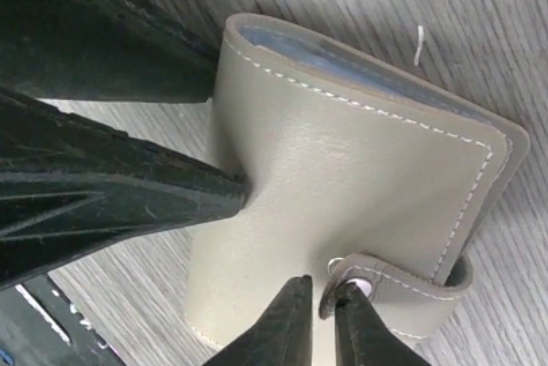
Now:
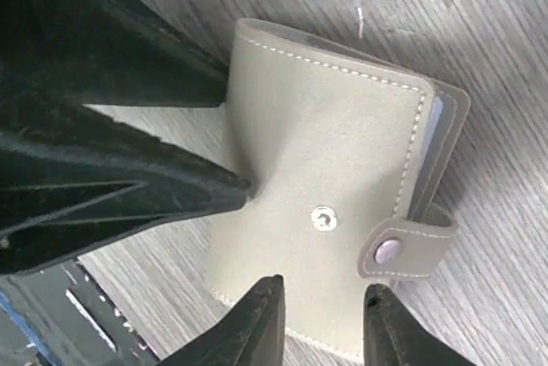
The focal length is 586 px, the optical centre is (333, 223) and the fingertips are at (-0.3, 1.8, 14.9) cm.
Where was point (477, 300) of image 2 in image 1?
[498, 364]
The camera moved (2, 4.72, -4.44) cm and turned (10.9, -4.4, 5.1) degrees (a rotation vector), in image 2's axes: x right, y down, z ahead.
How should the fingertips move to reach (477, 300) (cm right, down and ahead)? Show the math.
Same point in image 1: (498, 364)
Lens distortion: small
Without the rotation = (498, 364) rotated by (-10.9, 4.4, -5.1) degrees = (579, 475)
Disparity in y = 475 − 300 = 175 px
Pixels from centre = 475 − 223 = 252 px
Depth = (focal length × move down − pixels from centre × move ahead) / disparity = (586 × 4.72 − 252 × (-4.44)) / 175 = (2765.92 − (-1118.88)) / 175 = 3884.8 / 175 = 22.2 cm
Right of the camera = (x − centre x) × depth / focal length = (477 − 333) × 22.2 / 586 = 5.5 cm
Down from the camera = (y − centre y) × depth / focal length = (300 − 223) × 22.2 / 586 = 2.9 cm
Offset = (right, down, depth) − fingertips = (5.5, 2.9, 22.2) − (-0.3, 1.8, 14.9) = (5.8, 1.1, 7.3) cm
If I closed now, would that point be between the fingertips? no
